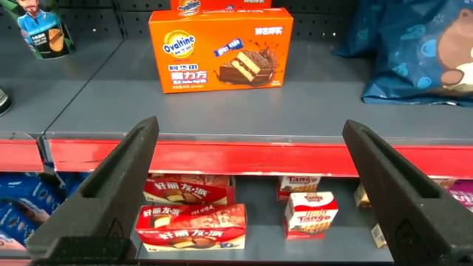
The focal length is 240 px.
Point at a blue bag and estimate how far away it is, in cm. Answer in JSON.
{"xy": [358, 45], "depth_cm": 43.0}
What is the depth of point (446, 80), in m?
0.299
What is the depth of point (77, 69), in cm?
40.5
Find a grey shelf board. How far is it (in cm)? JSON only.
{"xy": [298, 113], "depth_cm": 33.0}
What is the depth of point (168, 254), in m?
0.581
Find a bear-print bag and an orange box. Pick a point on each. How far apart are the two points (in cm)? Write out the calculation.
Bear-print bag: pixel (424, 59), depth ≈ 30.0 cm
Orange box: pixel (222, 47), depth ≈ 32.3 cm
Gap across the image ≈ 25.3 cm
Depth gap = 32.3 - 30.0 = 2.3 cm
Straight-line distance = √(gap across the image² + depth gap²) = √(25.3² + 2.3²) = 25.4 cm
